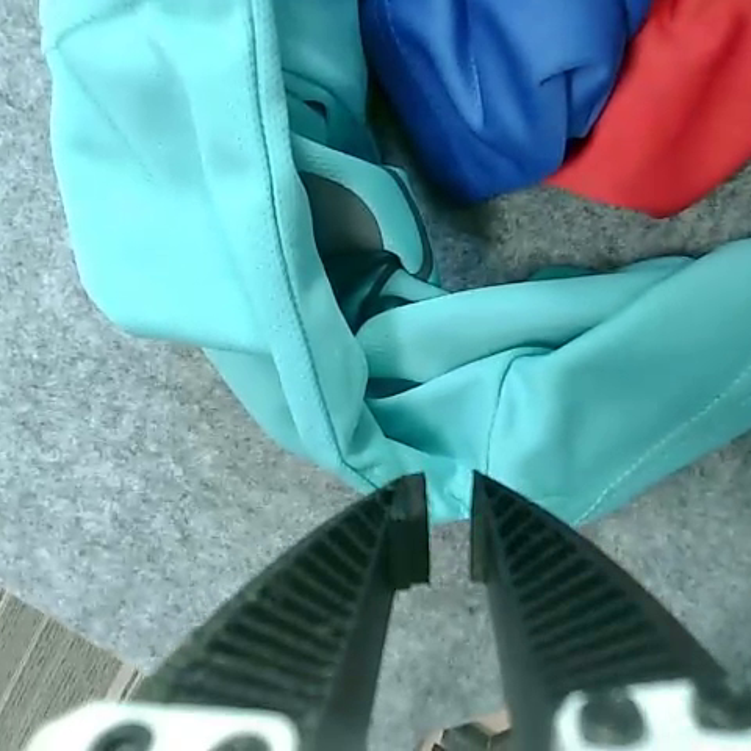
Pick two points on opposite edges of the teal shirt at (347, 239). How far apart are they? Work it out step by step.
Real size ≈ 19.9 cm
Edge pixels: (54, 100), (746, 429)
Apparent size = sqrt((746 - 54)^2 + (429 - 100)^2) = 766 px
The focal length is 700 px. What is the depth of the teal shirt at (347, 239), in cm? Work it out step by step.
Distance = focal length * real size / apparent size = 700 * 19.9 / 766 = 18.2 cm
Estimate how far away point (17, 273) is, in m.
0.244
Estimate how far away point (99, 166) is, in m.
0.176
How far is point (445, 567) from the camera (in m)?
0.234
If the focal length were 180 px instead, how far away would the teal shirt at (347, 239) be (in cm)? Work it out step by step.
Distance = focal length * real size / apparent size = 180 * 19.9 / 766 = 4.7 cm
